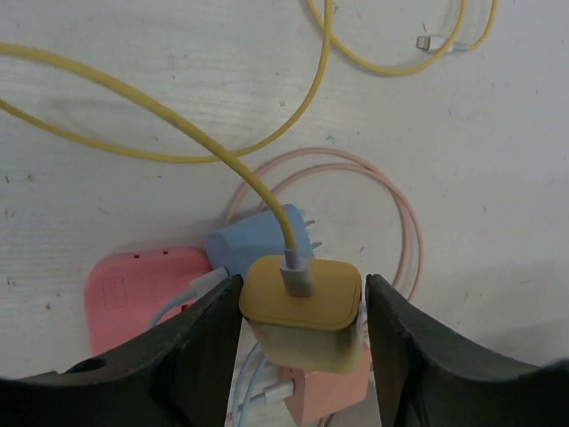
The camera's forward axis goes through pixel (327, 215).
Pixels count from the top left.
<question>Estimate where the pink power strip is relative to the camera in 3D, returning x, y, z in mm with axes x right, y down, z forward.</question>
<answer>(-90, 32, 174)</answer>
